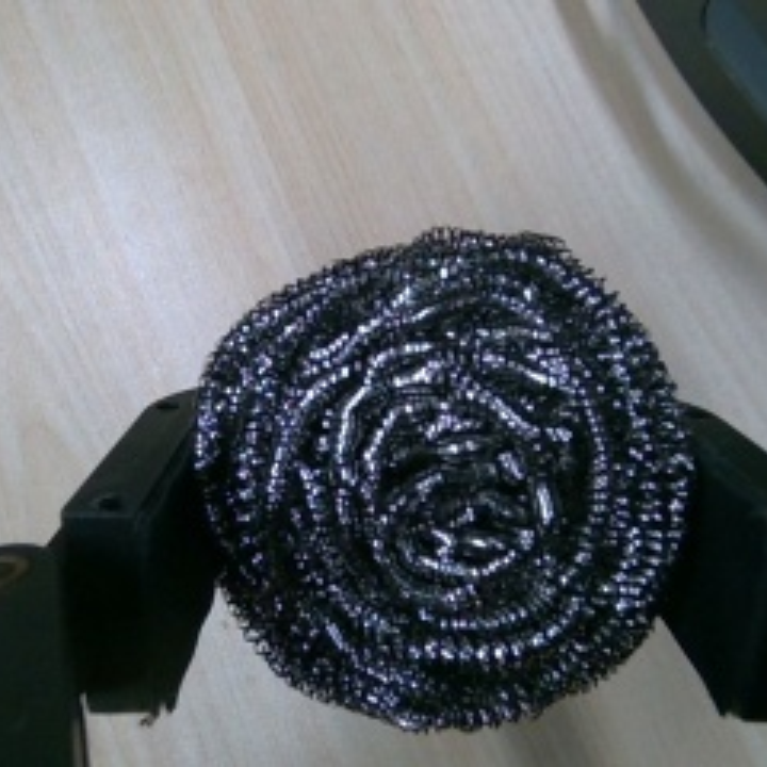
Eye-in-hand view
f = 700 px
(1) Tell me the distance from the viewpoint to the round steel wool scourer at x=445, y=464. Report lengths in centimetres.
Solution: 6.1 cm
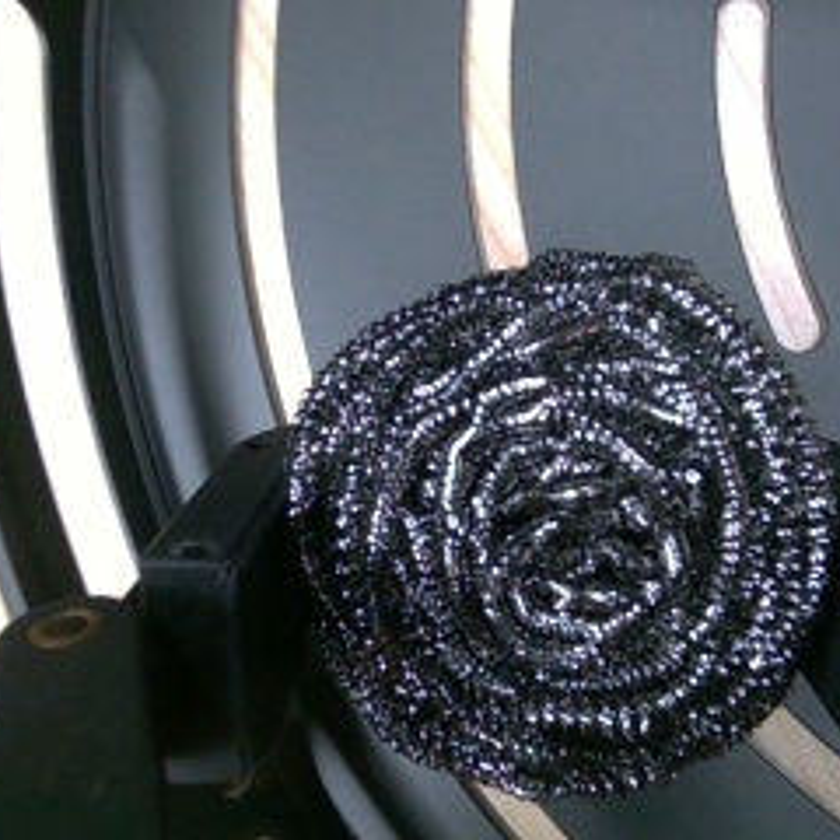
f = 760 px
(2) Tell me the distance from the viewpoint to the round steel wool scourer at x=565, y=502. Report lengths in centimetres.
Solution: 6.1 cm
